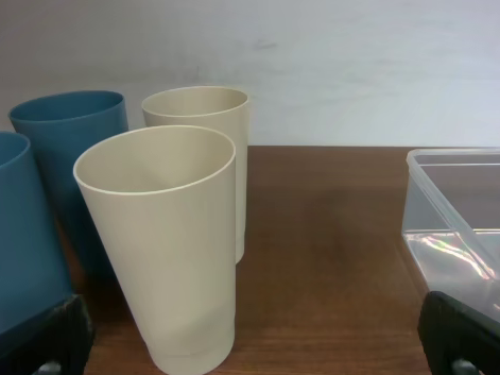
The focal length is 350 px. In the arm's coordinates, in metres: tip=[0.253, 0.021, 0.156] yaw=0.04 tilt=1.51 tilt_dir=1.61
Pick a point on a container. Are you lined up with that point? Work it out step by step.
Container: pixel (499, 227)
Where the gripper would land, going straight down: below the picture
Error right in the picture ≈ 0.274 m
Error up in the picture ≈ 0.255 m
Picture right, in the arm's axes = (cos(yaw), sin(yaw)) = (cos(0.04), sin(0.04)) = (0.999, 0.040)
Picture up, in the arm's axes = (-sin(yaw), cos(yaw)) = (-0.040, 0.999)
Move = error right * picture right + error up * picture up = 0.274 * (0.999, 0.040) + 0.255 * (-0.040, 0.999) = (0.264, 0.266) m
New position = tip + move = (0.253, 0.021) + (0.264, 0.266) = (0.517, 0.287) m
Distance to move = sqrt(0.264^2 + 0.266^2) = 0.375 m
Lined up (within 0.02 m)? 0.375 >= 0.02, so no
